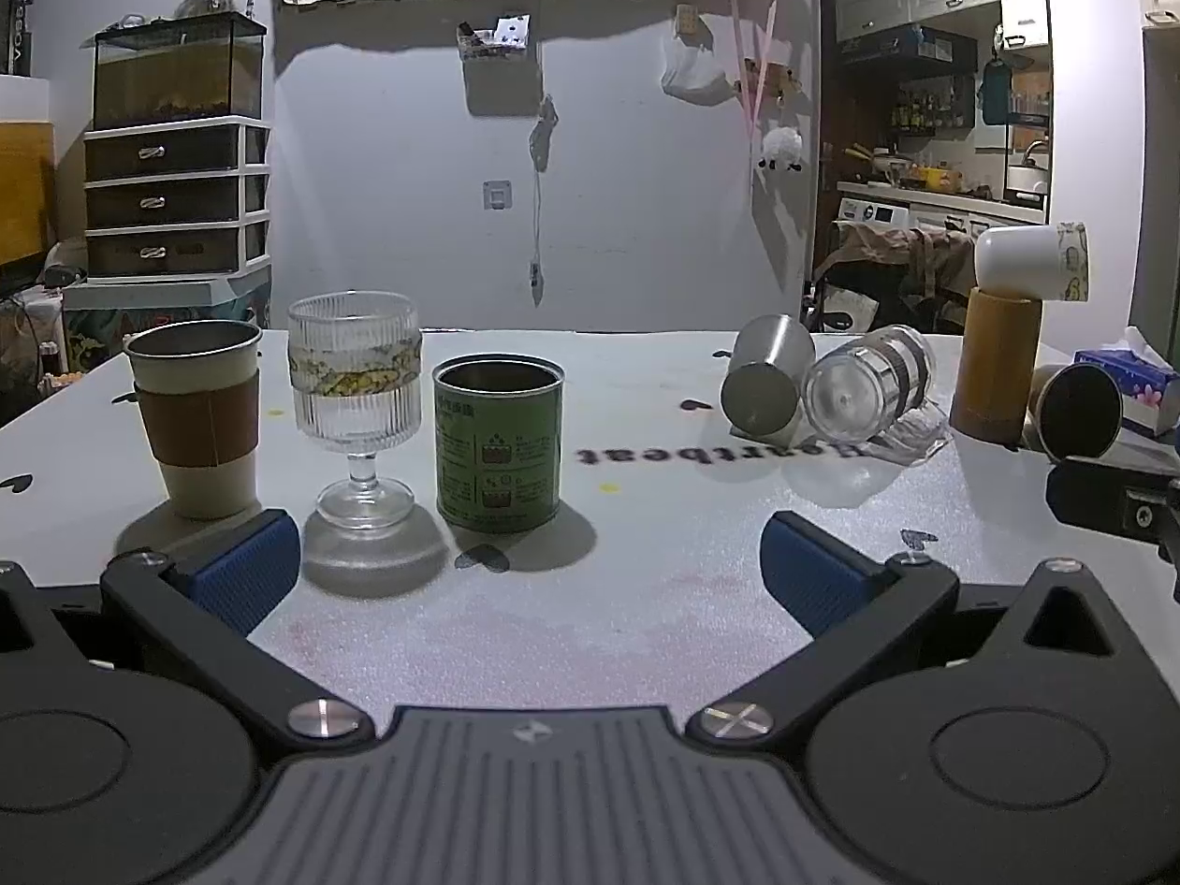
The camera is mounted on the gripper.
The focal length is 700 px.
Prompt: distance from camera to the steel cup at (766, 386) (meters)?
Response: around 0.482 meters

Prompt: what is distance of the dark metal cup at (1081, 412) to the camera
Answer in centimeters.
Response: around 41.6 centimeters

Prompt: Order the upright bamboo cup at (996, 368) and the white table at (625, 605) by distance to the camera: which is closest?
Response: the white table

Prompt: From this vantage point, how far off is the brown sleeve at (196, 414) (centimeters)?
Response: around 33.6 centimeters

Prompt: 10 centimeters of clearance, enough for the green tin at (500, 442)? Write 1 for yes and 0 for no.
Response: 1

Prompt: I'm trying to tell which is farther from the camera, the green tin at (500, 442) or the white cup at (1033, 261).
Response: the white cup

